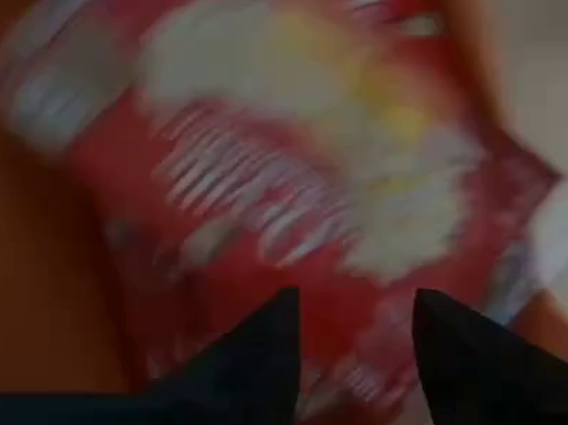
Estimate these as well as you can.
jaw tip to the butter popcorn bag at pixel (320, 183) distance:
1.4 inches
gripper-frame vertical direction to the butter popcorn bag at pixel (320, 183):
up
